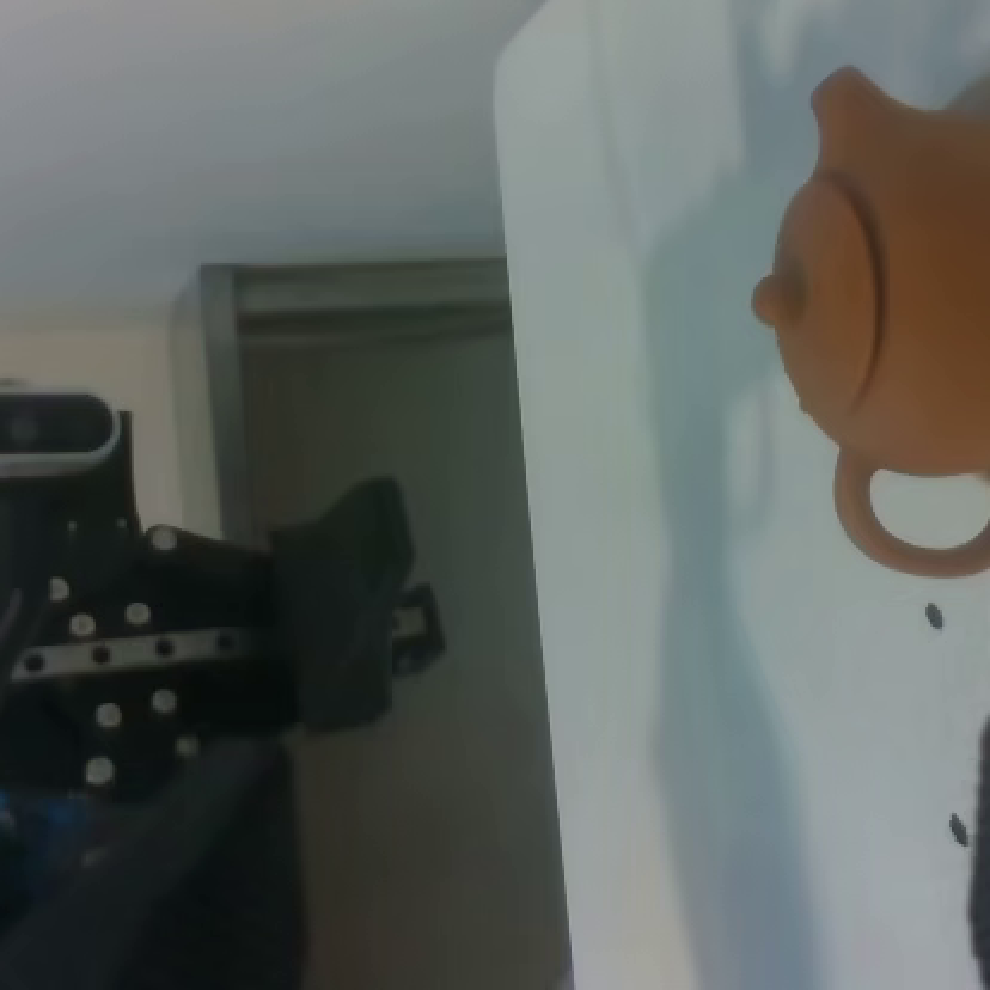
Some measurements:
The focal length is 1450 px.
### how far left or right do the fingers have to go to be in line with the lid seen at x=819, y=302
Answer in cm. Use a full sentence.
The side offset from the fingertips to the lid seen at x=819, y=302 works out to 6 centimetres to the right.

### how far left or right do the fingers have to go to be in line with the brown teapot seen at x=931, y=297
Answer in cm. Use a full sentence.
The side offset from the fingertips to the brown teapot seen at x=931, y=297 works out to 8 centimetres to the right.

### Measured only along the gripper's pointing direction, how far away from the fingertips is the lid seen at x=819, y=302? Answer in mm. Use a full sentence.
The lid seen at x=819, y=302 lies ahead of the gripper tips, along the gripper axis, by 212 millimetres.

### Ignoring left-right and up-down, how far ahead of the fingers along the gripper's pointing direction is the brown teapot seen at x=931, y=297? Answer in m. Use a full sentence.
The brown teapot seen at x=931, y=297 lies ahead of the gripper tips, along the gripper axis, by 0.21 metres.

